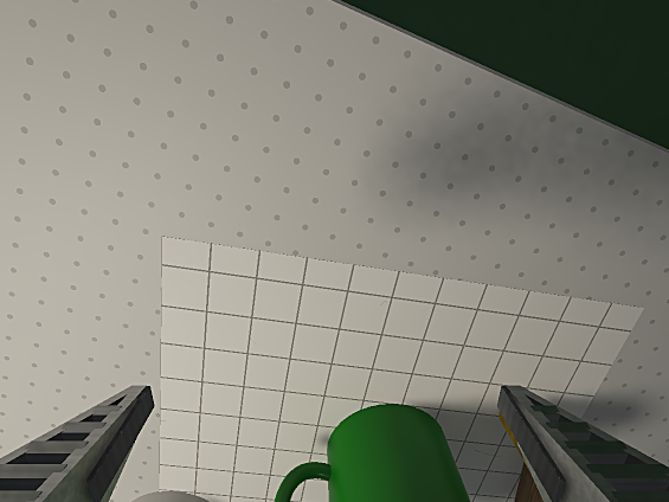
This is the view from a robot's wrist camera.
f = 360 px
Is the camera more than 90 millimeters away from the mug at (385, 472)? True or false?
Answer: true
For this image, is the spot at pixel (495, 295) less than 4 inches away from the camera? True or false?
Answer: false
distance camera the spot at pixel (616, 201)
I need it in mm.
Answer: That's 212 millimeters.
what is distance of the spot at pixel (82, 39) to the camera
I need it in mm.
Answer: It's 165 millimeters away.
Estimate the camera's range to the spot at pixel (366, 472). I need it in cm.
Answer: 22.1 centimeters, roughly.
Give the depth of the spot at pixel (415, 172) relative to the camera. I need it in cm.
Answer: That's 19.9 centimeters.
